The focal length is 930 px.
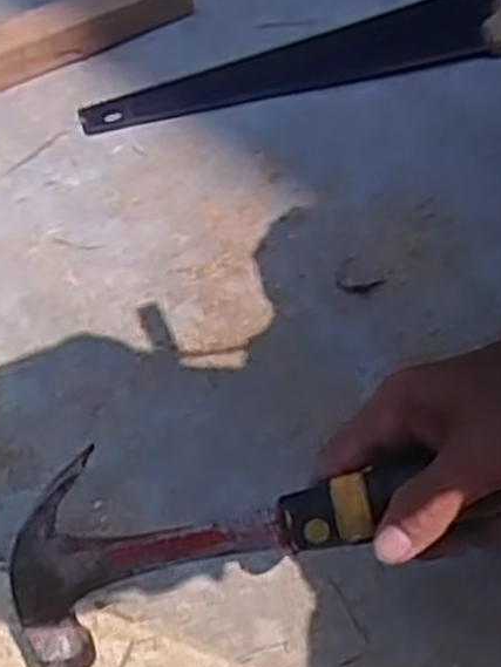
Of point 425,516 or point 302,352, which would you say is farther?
point 302,352

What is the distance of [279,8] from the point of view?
881 millimetres

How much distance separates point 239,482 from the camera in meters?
0.56

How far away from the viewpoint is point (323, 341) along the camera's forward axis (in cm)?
62.7

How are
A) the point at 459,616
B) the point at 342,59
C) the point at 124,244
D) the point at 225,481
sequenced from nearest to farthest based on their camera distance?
the point at 459,616 → the point at 225,481 → the point at 124,244 → the point at 342,59

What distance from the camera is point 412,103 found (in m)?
0.77

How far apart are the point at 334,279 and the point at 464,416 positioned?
27.8 cm

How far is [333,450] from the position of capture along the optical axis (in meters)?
0.42

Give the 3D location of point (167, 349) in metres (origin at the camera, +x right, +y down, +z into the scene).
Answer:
(-0.056, 0.011, 0.638)

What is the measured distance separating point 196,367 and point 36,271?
151 mm

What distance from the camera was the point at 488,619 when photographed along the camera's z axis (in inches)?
20.11

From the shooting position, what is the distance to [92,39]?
847 millimetres

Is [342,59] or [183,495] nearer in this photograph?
[183,495]

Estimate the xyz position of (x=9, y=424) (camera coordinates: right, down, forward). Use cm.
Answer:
(-15.5, 5.8, 61.8)

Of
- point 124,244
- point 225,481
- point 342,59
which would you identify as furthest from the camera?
point 342,59

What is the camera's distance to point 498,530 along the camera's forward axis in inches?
15.67

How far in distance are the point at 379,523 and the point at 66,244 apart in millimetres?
391

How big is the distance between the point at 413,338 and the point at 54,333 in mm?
249

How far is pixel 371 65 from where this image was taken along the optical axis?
80.0 cm

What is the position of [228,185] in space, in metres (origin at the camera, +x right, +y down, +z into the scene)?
(-0.017, -0.116, 0.722)

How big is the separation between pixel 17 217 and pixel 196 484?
28.1cm

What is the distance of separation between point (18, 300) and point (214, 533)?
0.32 m

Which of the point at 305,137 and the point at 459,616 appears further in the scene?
the point at 305,137
